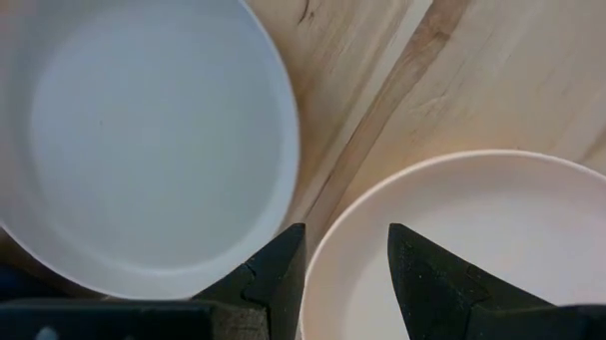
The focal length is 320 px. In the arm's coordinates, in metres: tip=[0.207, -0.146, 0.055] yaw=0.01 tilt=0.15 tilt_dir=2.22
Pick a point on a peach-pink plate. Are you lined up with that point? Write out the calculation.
Peach-pink plate: at (499, 260)
Going straight down, the gripper lands at: (352, 200)
Offset right in the image ~ 0.081 m
Offset up in the image ~ -0.039 m
Image right, in the arm's axes = (cos(yaw), sin(yaw)) = (cos(0.01), sin(0.01)) = (1.000, 0.010)
Image up, in the arm's axes = (-sin(yaw), cos(yaw)) = (-0.010, 1.000)
Move = offset right * image right + offset up * image up = 0.081 * (1.000, 0.010) + (-0.039) * (-0.010, 1.000) = (0.081, -0.038) m
New position = tip + move = (0.207, -0.146) + (0.081, -0.038) = (0.288, -0.184) m
Distance to move = sqrt(0.081**2 + (-0.038)**2) = 0.089 m
Lined up (within 0.02 m)? 0.089 >= 0.02, so no
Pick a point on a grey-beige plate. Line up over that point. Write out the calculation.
Grey-beige plate: at (141, 141)
Going straight down, the gripper lands at: (352, 200)
Offset right in the image ~ -0.119 m
Offset up in the image ~ 0.026 m
Image right, in the arm's axes = (cos(yaw), sin(yaw)) = (cos(0.01), sin(0.01)) = (1.000, 0.010)
Image up, in the arm's axes = (-sin(yaw), cos(yaw)) = (-0.010, 1.000)
Move = offset right * image right + offset up * image up = -0.119 * (1.000, 0.010) + 0.026 * (-0.010, 1.000) = (-0.119, 0.025) m
New position = tip + move = (0.207, -0.146) + (-0.119, 0.025) = (0.088, -0.121) m
Distance to move = sqrt((-0.119)**2 + 0.025**2) = 0.122 m
Lined up already (within 0.02 m)? 0.122 >= 0.02, so no
